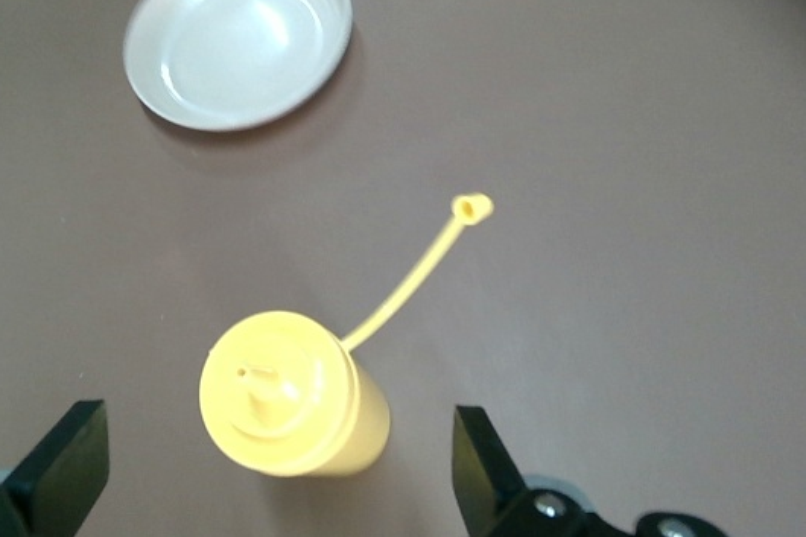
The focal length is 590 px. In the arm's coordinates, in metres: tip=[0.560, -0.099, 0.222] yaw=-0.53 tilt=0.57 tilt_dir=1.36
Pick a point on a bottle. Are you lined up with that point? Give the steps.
Bottle: at (283, 397)
Going straight down, the gripper lands at: (326, 430)
Gap right in the picture: about -0.014 m
Gap up in the picture: about 0.012 m
Picture right, in the arm's axes = (cos(yaw), sin(yaw)) = (cos(-0.53), sin(-0.53)) = (0.863, -0.506)
Picture up, in the arm's axes = (-sin(yaw), cos(yaw)) = (0.506, 0.863)
Move = gap right * picture right + gap up * picture up = -0.014 * (0.863, -0.506) + 0.012 * (0.506, 0.863) = (-0.006, 0.017) m
Target = tip + move = (0.560, -0.099) + (-0.006, 0.017) = (0.554, -0.082) m
Length of the move = sqrt((-0.006)^2 + 0.017^2) = 0.018 m
Lined up (within 0.02 m)? 0.018 < 0.02, so yes
